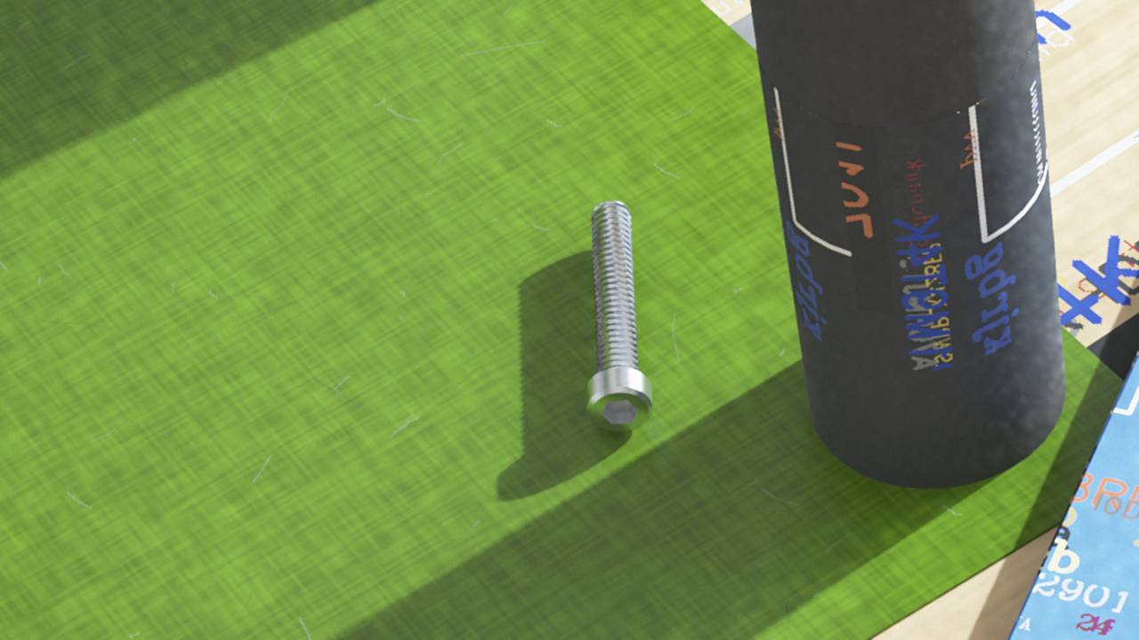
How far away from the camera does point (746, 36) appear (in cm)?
107.7

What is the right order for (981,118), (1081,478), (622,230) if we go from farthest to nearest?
(622,230) → (1081,478) → (981,118)

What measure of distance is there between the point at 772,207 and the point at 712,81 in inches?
1.96

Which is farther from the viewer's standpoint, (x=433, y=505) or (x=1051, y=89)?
(x=1051, y=89)

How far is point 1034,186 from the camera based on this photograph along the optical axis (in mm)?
912

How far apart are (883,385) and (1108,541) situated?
0.199ft

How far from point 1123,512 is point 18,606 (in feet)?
0.84

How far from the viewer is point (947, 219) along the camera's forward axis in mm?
899

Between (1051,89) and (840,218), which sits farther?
(1051,89)

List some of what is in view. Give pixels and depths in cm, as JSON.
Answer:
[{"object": "bolt", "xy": [616, 326], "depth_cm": 99.3}]

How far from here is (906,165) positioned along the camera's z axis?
886 millimetres

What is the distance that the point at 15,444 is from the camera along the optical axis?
1.01m

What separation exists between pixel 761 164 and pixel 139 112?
0.17 metres

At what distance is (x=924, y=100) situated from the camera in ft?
2.87

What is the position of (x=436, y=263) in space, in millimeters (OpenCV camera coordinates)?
(-33, -14, 1034)

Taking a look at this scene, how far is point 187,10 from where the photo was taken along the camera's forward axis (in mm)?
1113

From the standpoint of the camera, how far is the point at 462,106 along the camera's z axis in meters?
1.07

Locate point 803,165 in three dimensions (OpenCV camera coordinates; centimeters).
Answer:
(5.0, -3.3, 90.0)
